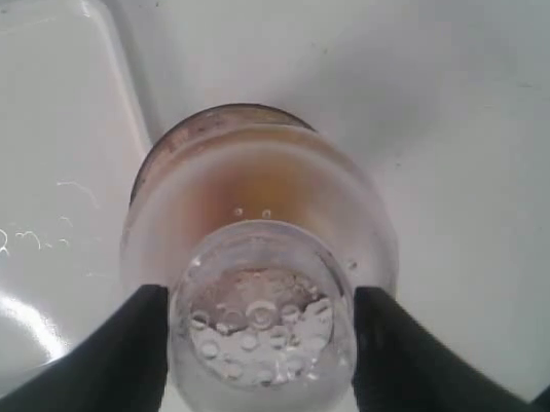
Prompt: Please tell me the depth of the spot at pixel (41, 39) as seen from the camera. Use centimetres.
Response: approx. 32.2 cm

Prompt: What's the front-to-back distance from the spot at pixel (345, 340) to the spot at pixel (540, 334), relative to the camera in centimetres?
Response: approx. 24.6 cm

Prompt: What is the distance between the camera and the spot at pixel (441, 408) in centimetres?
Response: approx. 7.3 cm

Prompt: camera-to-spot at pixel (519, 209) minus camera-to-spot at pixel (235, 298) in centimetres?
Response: approx. 24.1 cm

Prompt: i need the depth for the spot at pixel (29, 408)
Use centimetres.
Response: approx. 6.8 cm

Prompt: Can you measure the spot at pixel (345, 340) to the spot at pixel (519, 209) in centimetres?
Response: approx. 28.4 cm

